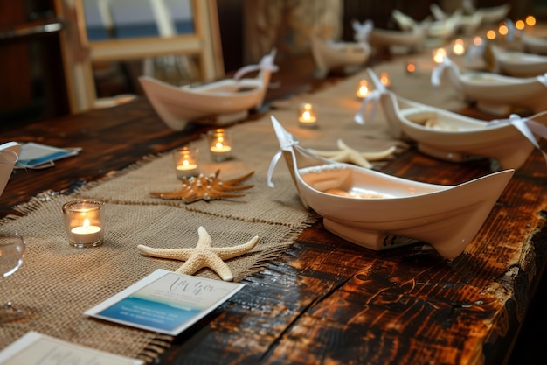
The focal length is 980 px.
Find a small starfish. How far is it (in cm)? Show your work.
Location: (203, 255)
Opposite edges: (141, 251), (255, 245)
Span in the image = √((255 - 141)² + (251 - 245)²) = 114 px
Real span ≈ 12.7 cm
Depth = focal length · real span / span in the image = 980 · 12.7 / 114 = 109.2 cm
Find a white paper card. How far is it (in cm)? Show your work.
Location: (165, 302)
Opposite edges: (86, 314), (244, 284)
Span in the image = √((244 - 86)² + (314 - 284)²) = 161 px
Real span ≈ 16.3 cm
Depth = focal length · real span / span in the image = 980 · 16.3 / 161 = 99.2 cm
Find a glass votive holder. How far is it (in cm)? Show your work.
Location: (84, 222)
Opposite edges: (81, 200), (87, 246)
Span in the image = √((87 - 81)² + (246 - 200)²) = 46 px
Real span ≈ 5.5 cm
Depth = focal length · real span / span in the image = 980 · 5.5 / 46 = 117.2 cm
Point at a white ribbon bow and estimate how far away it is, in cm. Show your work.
Location: (370, 100)
Opposite edges: (360, 123), (379, 80)
Span in the image = √((379 - 360)² + (123 - 80)²) = 47 px
Real span ≈ 7.7 cm
Depth = focal length · real span / span in the image = 980 · 7.7 / 47 = 160.6 cm
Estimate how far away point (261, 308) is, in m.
1.008
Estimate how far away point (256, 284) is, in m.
1.058
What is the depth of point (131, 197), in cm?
133.5
